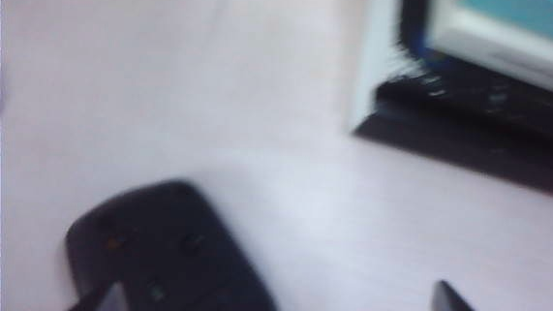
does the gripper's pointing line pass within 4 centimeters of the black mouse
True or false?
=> false
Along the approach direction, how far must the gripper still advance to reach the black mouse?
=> 5.9 centimeters
